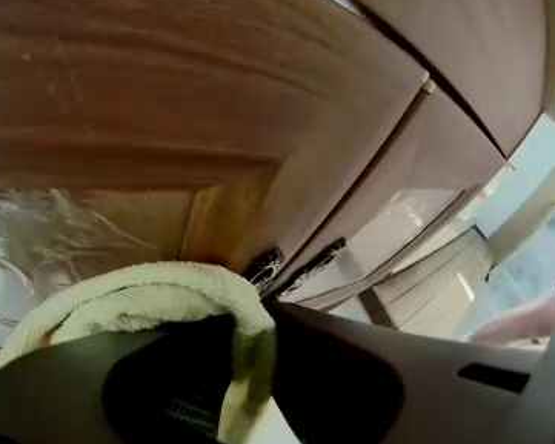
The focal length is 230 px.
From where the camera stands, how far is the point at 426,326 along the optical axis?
32.94 inches

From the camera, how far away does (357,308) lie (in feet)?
2.85

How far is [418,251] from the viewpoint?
0.93m

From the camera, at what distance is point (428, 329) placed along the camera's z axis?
83.1cm

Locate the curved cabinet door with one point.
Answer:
(46, 56)

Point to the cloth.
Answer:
[142,294]
